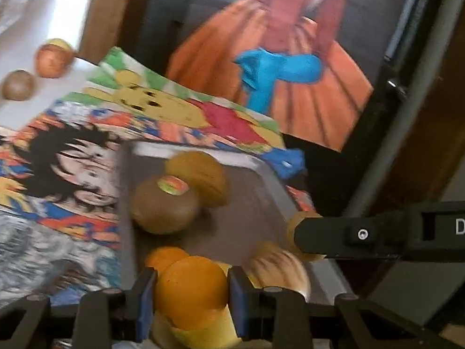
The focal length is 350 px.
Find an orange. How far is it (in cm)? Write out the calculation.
Location: (192, 288)
Opposite edges: (191, 256), (191, 330)
Size in the image = 330 - 256 = 74 px
True size ≈ 3.1 cm
Distance = focal length × true size / size in the image = 350 × 3.1 / 74 = 14.7 cm
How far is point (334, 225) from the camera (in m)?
0.153
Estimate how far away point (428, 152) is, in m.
0.780
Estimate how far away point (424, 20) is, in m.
0.811
